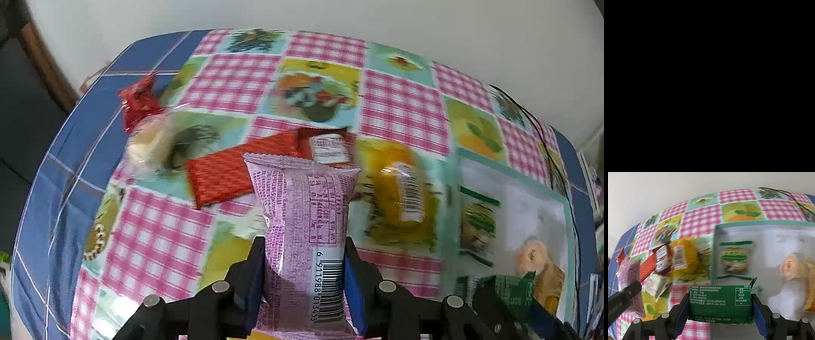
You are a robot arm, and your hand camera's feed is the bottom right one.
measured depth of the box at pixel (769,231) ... 214 mm
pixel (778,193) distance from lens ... 279 mm
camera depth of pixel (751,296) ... 96 mm
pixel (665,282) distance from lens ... 214 mm
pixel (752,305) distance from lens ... 88 mm
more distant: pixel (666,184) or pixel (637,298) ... Pixel (666,184)
